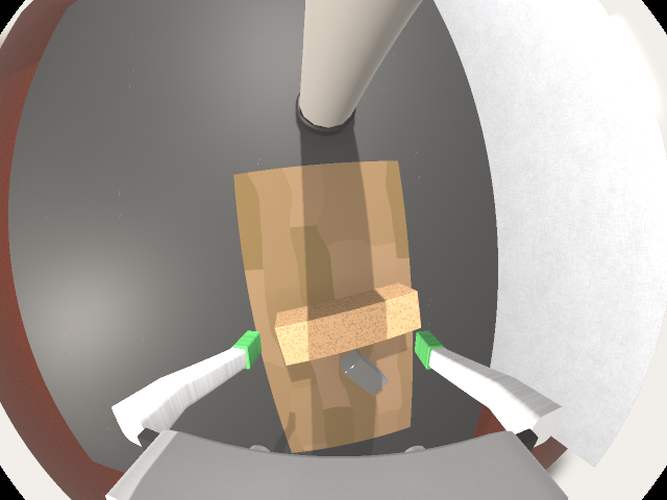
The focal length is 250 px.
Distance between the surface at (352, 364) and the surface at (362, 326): 7.7 cm
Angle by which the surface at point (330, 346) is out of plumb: 90°
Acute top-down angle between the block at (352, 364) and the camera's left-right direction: 47°
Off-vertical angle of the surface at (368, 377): 90°
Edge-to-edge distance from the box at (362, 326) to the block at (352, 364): 3.2 cm
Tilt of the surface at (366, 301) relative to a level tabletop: 89°
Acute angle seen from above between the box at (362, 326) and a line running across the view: 12°
